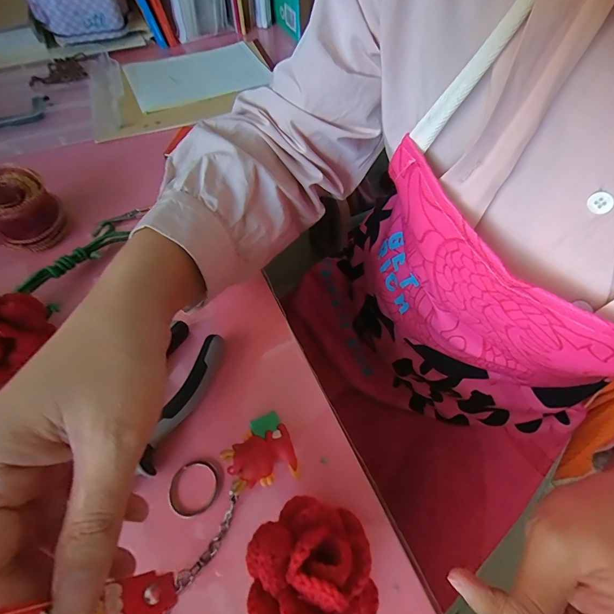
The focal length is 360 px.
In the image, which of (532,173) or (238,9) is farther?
(238,9)

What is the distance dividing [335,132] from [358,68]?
43 millimetres

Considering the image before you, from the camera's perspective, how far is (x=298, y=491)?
0.802ft

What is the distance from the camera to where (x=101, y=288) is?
0.18 meters

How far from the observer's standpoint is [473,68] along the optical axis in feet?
0.56

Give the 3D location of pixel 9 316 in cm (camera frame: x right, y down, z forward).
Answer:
(-20.2, 0.5, 26.3)

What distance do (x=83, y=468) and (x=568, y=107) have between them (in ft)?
0.88

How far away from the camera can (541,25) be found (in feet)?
0.47

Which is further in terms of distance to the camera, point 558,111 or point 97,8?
point 97,8

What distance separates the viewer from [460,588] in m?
0.19

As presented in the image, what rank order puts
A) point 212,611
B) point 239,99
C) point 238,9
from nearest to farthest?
point 212,611 < point 239,99 < point 238,9

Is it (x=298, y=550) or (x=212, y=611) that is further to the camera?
(x=212, y=611)

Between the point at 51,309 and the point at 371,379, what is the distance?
37.9 cm

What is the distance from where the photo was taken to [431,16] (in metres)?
0.18

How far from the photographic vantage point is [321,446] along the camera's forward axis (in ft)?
0.85

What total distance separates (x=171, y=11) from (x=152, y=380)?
1.928 ft

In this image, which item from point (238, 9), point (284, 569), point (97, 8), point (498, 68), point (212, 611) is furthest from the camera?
point (238, 9)

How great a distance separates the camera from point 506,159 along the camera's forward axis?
17.9cm

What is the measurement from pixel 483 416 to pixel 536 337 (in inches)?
9.45

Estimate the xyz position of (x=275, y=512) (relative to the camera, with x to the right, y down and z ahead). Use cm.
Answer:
(-1.8, 12.8, 24.0)

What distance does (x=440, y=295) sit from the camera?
273 mm

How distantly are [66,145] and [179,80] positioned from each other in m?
0.18

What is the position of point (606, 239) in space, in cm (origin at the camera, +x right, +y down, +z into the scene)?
(15.9, -3.6, 17.4)
